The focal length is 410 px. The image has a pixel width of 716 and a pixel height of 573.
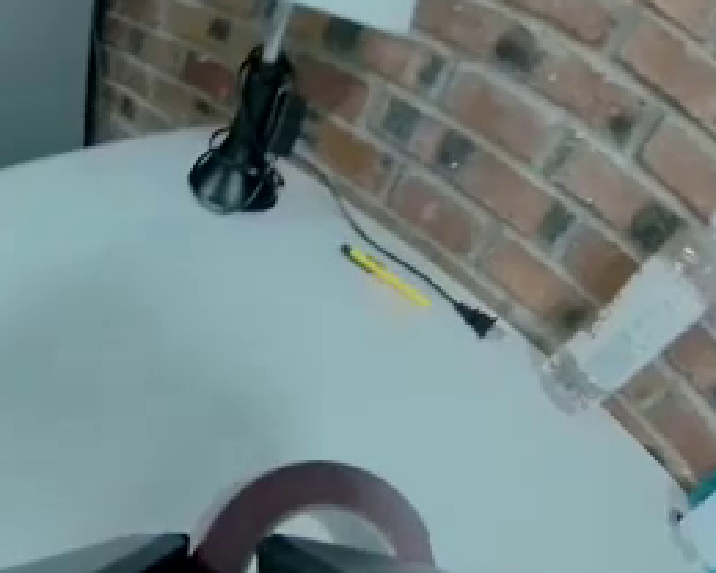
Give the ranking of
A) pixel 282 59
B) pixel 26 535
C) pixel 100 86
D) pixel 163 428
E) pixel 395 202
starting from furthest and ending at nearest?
pixel 100 86 → pixel 395 202 → pixel 282 59 → pixel 163 428 → pixel 26 535

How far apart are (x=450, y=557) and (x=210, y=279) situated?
26.3 cm

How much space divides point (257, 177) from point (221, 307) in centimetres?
15.8

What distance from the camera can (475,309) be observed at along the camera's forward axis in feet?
1.417

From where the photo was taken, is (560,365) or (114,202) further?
(560,365)

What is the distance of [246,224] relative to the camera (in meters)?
0.389

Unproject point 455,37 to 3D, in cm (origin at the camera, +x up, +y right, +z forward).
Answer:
(24.0, 10.4, 39.4)

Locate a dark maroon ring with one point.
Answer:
(326, 494)

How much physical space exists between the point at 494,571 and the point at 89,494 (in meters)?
0.256

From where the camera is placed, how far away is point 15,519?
13.4 centimetres

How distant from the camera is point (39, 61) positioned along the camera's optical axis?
0.475 meters

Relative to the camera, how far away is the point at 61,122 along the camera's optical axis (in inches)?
22.42

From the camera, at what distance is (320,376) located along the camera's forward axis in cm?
29.6

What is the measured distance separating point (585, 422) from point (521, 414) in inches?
3.80

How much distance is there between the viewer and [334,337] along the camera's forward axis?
1.085ft

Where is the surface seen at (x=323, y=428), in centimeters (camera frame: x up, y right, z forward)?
(-9.3, -2.0, 26.4)

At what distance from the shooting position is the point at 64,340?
0.709 feet

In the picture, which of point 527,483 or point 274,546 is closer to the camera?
point 274,546
